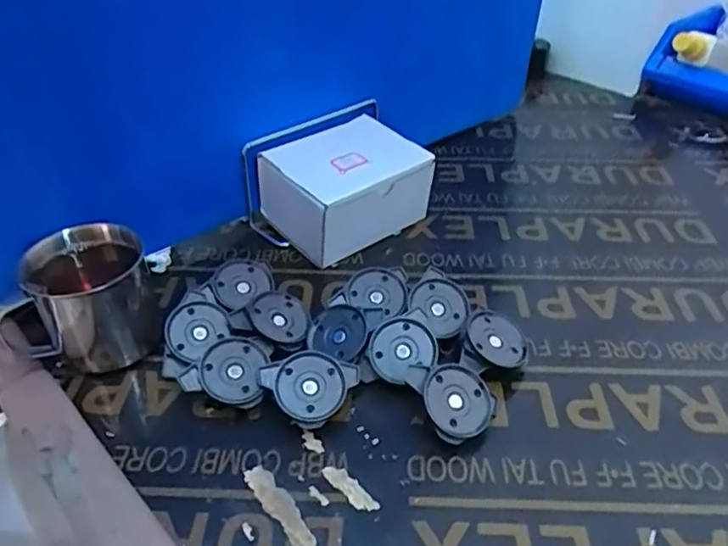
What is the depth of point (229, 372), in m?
0.378
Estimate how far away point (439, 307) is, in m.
0.421
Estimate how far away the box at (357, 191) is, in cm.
52.4
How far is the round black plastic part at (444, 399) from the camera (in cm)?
36.7
